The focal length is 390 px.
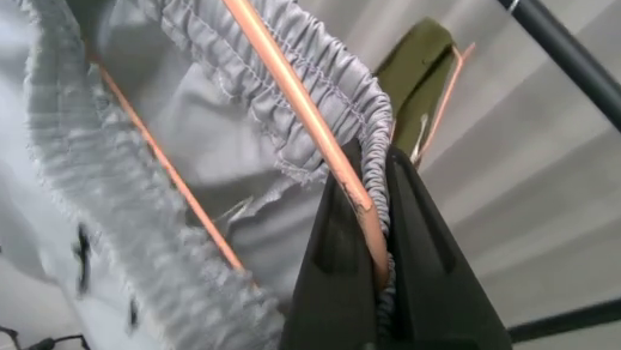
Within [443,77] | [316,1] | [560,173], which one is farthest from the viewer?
[316,1]

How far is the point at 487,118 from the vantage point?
102.2 cm

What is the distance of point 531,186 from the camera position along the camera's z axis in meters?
0.969

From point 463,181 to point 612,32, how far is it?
1.740ft

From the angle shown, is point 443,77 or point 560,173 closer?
point 443,77

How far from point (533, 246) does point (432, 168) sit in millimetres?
366

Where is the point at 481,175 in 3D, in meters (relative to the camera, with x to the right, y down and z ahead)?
(0.493, 0.002, 1.085)

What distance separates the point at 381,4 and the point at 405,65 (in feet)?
2.582

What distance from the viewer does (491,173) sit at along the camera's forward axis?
105.7cm

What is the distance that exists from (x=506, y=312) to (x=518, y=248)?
0.253m

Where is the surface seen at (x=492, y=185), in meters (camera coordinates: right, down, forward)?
(0.514, 0.029, 1.063)

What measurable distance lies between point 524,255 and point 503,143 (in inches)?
12.92

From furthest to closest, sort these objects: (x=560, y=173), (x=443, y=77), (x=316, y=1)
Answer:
(x=316, y=1), (x=560, y=173), (x=443, y=77)

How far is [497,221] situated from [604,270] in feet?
0.914

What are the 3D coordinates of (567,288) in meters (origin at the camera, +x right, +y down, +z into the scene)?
(0.701, 0.309, 1.011)

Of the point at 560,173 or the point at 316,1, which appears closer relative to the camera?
the point at 560,173

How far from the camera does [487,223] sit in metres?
1.110

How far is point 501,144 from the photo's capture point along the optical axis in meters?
1.007

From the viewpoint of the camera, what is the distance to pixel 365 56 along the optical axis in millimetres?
1319

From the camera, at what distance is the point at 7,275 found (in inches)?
40.52

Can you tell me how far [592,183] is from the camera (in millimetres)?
857

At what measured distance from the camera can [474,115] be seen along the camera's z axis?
105.8cm
